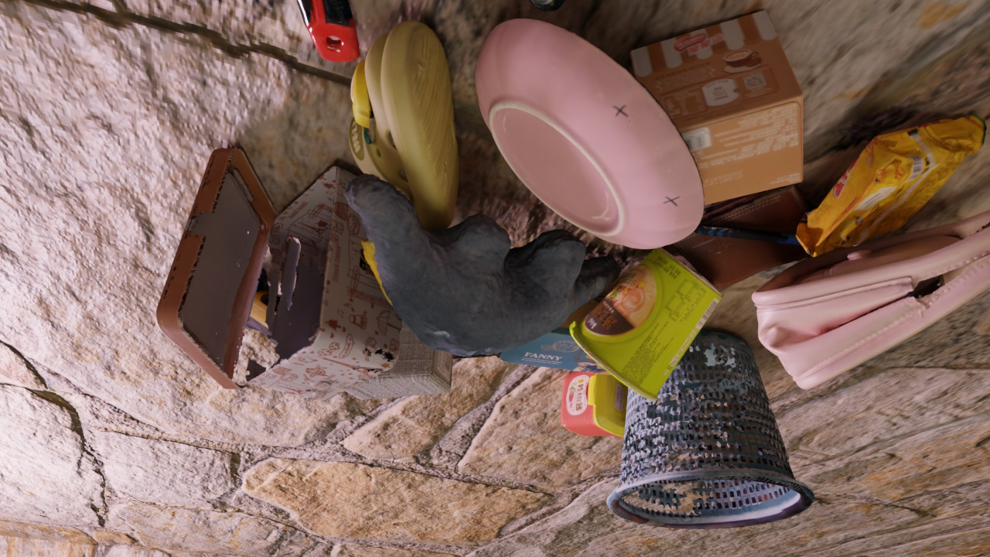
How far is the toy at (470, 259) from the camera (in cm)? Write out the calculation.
Edge pixels: (344, 191), (620, 269)
True size ≈ 24.5 cm
Apparent size = √((620 − 344)² + (269 − 191)²) = 287 px
Focal length ≈ 710 px
Depth = focal length × true size / apparent size = 710 × 24.5 / 287 = 60.6 cm
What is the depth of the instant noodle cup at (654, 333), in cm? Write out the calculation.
Edge pixels: (686, 264), (608, 373)
True size ≈ 13.2 cm
Apparent size = √((686 − 608)² + (373 − 264)²) = 134 px
Depth = focal length × true size / apparent size = 710 × 13.2 / 134 = 69.9 cm
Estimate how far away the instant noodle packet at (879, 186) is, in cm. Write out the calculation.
Edge pixels: (949, 118), (814, 257)
True size ≈ 15.6 cm
Apparent size = √((949 − 814)² + (257 − 118)²) = 194 px
Depth = focal length × true size / apparent size = 710 × 15.6 / 194 = 57.1 cm
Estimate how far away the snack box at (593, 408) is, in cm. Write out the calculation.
Edge pixels: (561, 404), (626, 404)
True size ≈ 8.7 cm
Apparent size = 626 − 561 = 65 px
Depth = focal length × true size / apparent size = 710 × 8.7 / 65 = 95.0 cm
